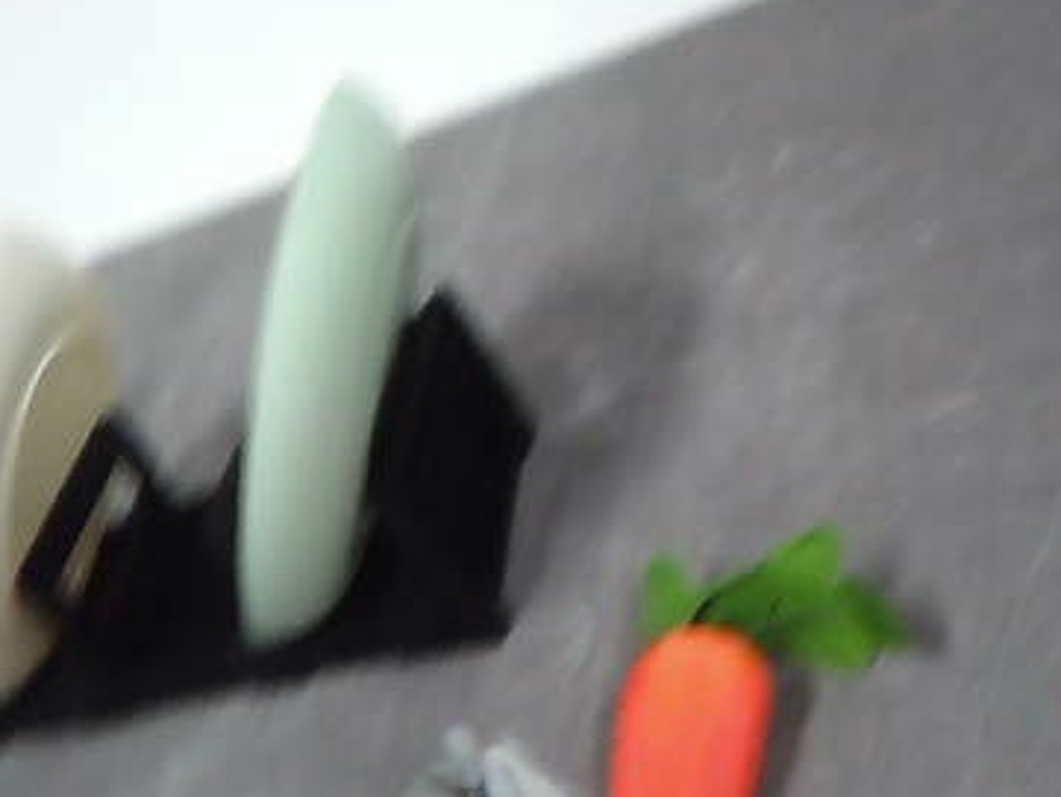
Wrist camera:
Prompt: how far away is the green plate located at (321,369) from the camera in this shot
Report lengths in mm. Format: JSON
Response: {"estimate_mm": 374}

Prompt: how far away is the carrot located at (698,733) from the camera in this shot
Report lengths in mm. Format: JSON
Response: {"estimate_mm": 354}

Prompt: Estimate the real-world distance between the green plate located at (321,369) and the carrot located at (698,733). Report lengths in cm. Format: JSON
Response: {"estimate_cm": 14.5}

